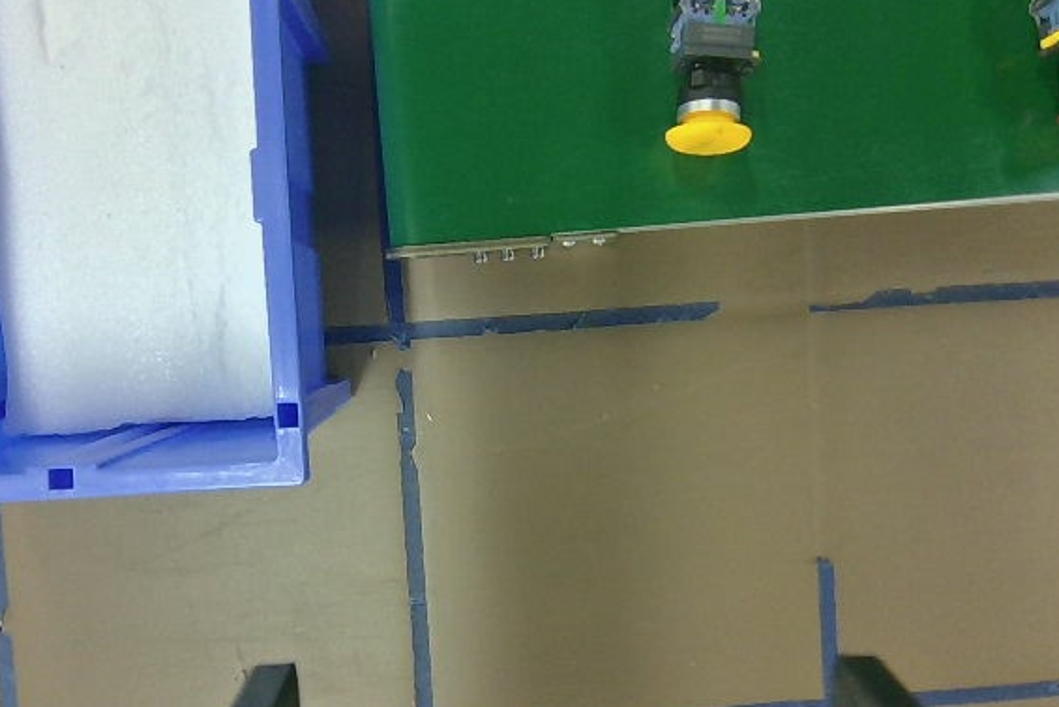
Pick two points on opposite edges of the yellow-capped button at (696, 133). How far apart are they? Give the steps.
Physical size ≈ 3.9 cm
Endpoints: (666, 133), (750, 133)
Size in pixels = 750 - 666 = 84 px
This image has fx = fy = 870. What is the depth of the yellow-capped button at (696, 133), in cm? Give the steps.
Distance from the camera = focal length × physical size / size in pixels = 870 × 3.9 / 84 = 40.4 cm
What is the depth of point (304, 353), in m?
0.43
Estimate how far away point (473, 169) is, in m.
0.42
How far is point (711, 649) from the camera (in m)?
0.51
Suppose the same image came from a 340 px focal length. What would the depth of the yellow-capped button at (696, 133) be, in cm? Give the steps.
Distance from the camera = focal length × physical size / size in pixels = 340 × 3.9 / 84 = 15.8 cm
